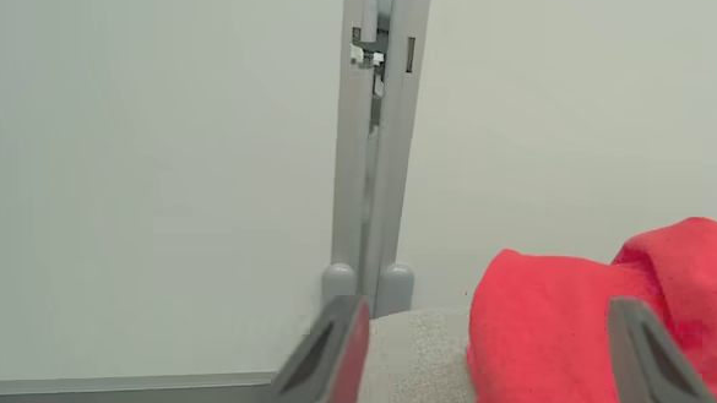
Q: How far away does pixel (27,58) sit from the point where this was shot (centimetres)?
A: 58.6 cm
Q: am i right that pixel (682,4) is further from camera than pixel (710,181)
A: no
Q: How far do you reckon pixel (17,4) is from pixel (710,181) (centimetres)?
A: 73.8 cm
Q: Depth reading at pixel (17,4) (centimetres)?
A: 56.8 cm
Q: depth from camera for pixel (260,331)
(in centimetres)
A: 72.5 cm
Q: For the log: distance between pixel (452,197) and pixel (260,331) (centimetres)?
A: 27.6 cm
